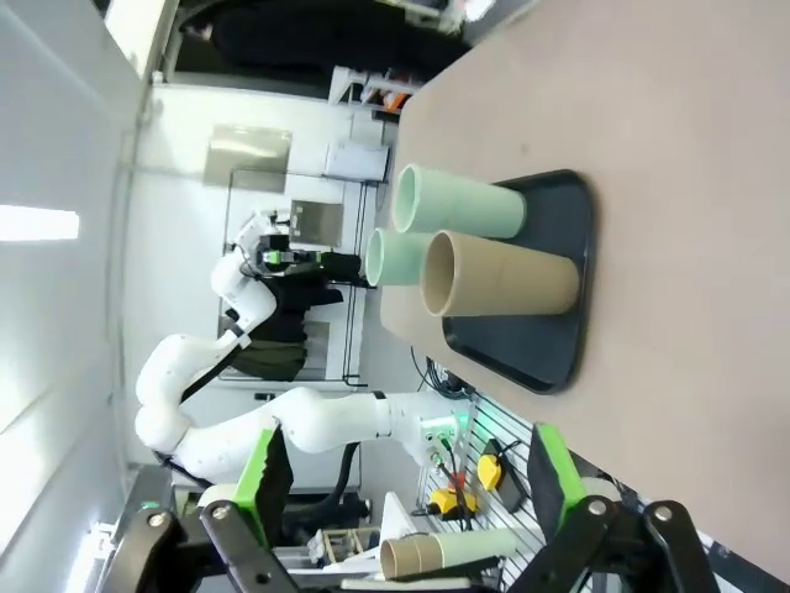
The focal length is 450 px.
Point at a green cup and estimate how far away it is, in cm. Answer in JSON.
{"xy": [435, 200], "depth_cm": 51.4}
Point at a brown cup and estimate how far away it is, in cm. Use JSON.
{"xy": [475, 277], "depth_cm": 40.8}
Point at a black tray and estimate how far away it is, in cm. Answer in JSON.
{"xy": [533, 351], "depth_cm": 53.3}
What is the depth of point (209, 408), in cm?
402.0
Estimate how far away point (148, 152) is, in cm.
367.1
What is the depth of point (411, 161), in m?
1.011
